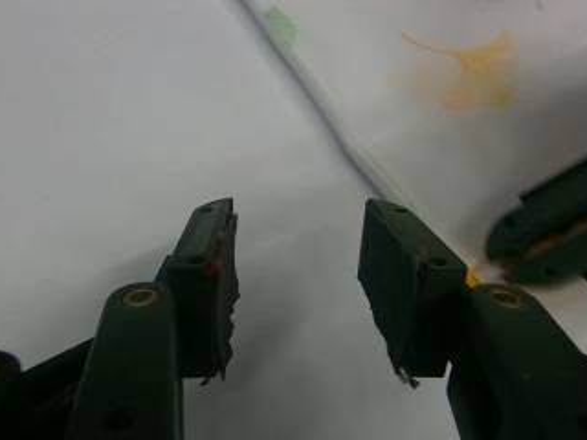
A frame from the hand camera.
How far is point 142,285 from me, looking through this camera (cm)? The camera is 7.2cm from point 142,285.
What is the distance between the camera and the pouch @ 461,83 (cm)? I'd say 19.8cm.
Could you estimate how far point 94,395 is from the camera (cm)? It's 4.9cm away.
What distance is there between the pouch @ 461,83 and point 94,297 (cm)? approx 18.7cm
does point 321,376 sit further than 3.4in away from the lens yes
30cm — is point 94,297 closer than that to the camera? yes
